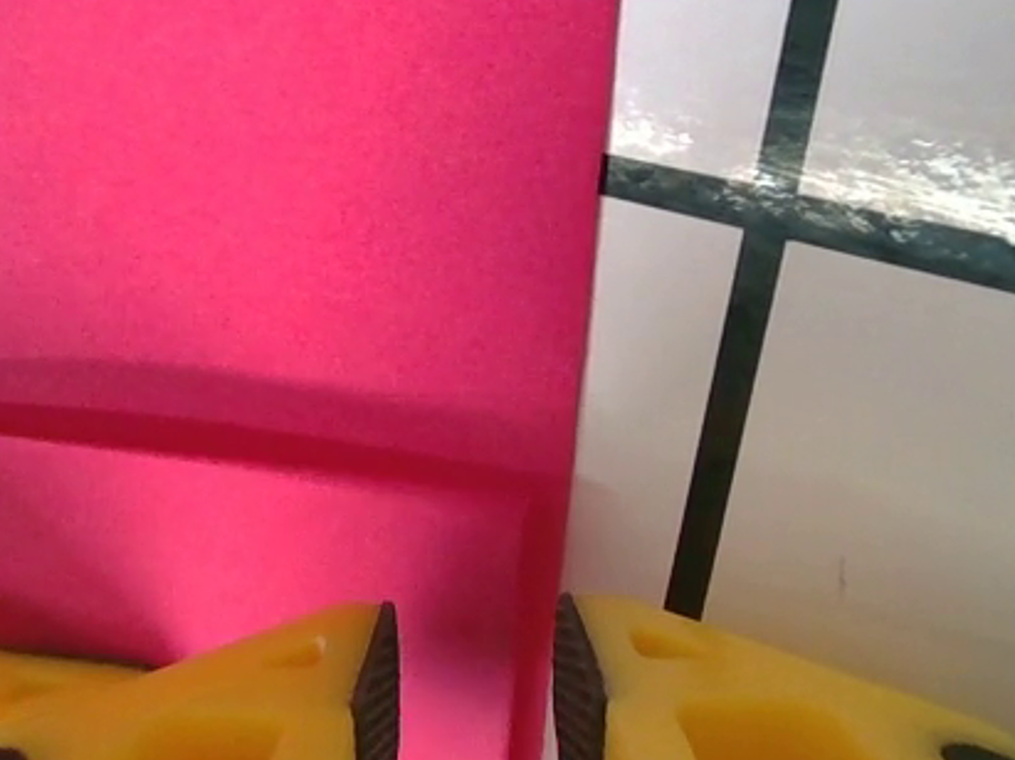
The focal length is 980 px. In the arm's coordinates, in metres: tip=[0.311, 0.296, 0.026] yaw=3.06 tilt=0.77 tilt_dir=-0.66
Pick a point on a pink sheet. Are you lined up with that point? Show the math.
Pink sheet: pixel (213, 25)
Where the gripper would land if it went straight down: (522, 623)
Error right in the picture ≈ -0.039 m
Error up in the picture ≈ 0.064 m
Picture right, in the arm's axes = (cos(yaw), sin(yaw)) = (cos(3.06), sin(3.06)) = (-0.997, 0.082)
Picture up, in the arm's axes = (-sin(yaw), cos(yaw)) = (-0.082, -0.997)
Move = error right × picture right + error up × picture up = -0.039 × (-0.997, 0.082) + 0.064 × (-0.082, -0.997) = (0.034, -0.067) m
Target = tip + move = (0.311, 0.296) + (0.034, -0.067) = (0.345, 0.229) m
Length of the move = √(0.034² + (-0.067)²) = 0.075 m
Lined up (within 0.02 m)? 0.075 ≥ 0.02, so no
